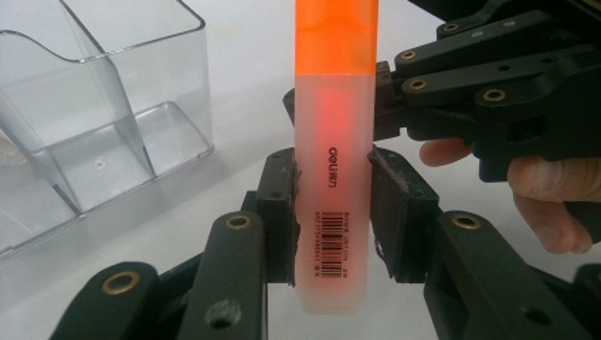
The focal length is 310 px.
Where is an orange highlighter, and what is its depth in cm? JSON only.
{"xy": [336, 23], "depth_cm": 7.7}
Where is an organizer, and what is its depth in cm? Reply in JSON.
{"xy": [105, 102], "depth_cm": 12.7}
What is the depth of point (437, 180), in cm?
21.7
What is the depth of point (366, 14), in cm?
7.8
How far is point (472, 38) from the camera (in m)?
0.11
